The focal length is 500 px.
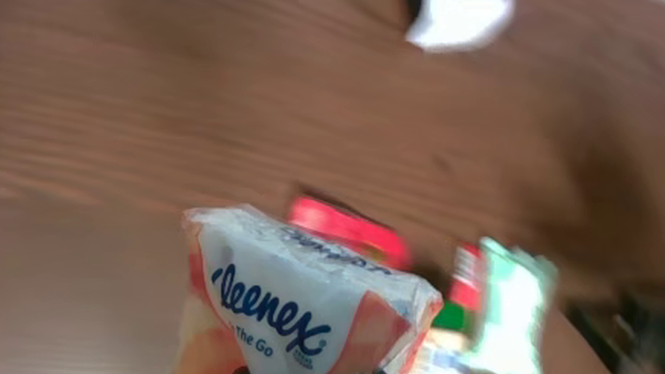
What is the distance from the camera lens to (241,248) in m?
0.094

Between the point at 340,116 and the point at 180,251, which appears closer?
the point at 180,251

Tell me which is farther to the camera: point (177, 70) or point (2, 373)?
point (177, 70)

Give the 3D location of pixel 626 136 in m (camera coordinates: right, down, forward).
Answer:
(0.366, -0.062, 0.645)

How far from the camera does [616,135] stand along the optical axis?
639 mm

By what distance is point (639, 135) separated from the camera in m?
0.654

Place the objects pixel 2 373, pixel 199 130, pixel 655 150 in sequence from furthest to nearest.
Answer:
1. pixel 655 150
2. pixel 199 130
3. pixel 2 373

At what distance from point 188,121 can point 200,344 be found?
374 millimetres

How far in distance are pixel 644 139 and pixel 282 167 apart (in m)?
0.483

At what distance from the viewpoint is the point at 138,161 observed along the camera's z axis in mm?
421

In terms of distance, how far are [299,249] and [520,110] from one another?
21.48 inches

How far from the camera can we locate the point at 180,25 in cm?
45.4

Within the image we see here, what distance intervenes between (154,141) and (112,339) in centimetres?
17.2

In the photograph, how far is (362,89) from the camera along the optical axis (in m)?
0.515

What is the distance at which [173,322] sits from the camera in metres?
0.411

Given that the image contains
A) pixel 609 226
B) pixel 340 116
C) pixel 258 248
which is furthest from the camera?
pixel 609 226

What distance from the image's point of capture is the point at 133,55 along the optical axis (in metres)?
0.435

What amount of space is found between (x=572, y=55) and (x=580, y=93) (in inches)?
1.88

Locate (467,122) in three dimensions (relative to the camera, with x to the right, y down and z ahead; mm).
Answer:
(146, -69, 557)

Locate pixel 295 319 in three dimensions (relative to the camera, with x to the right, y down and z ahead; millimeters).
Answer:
(-7, 24, 87)

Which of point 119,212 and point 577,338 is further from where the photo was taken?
point 577,338

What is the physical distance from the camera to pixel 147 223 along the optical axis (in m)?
0.416

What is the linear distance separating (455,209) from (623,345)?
0.648ft
